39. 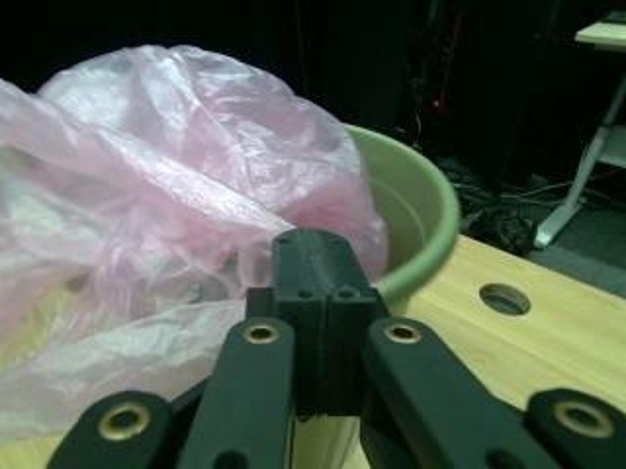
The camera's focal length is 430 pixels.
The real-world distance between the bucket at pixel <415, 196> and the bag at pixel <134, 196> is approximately 18.1 cm.
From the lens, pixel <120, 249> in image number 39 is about 13.6 cm away.
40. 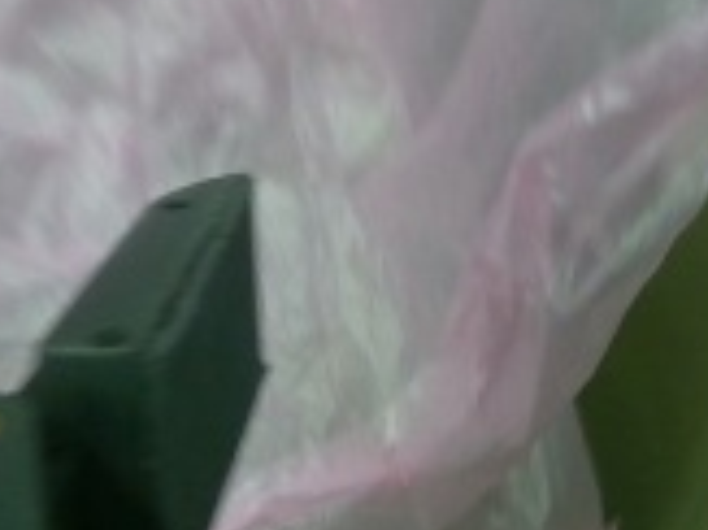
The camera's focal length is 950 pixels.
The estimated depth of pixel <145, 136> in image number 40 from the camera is 18.4 cm.
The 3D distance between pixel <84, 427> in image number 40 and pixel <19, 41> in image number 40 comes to 13.3 cm.
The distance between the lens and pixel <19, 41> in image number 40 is 18.3 cm.
